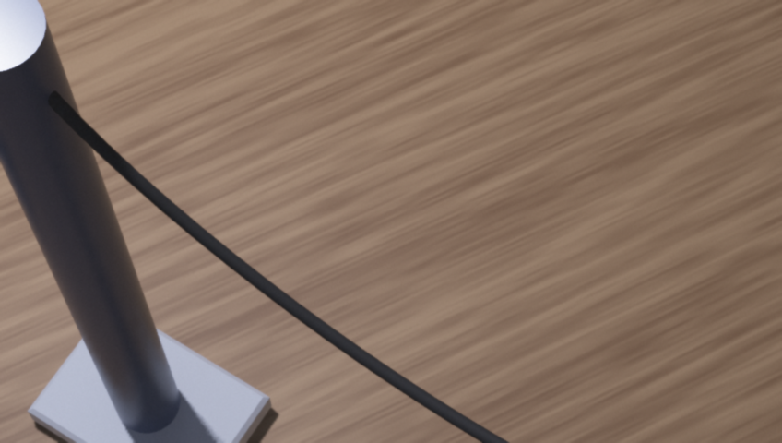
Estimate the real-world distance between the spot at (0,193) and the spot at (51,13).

9.8 cm

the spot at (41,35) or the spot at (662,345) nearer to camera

the spot at (41,35)

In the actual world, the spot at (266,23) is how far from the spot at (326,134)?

6.7 cm

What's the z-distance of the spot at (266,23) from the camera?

83.9 cm

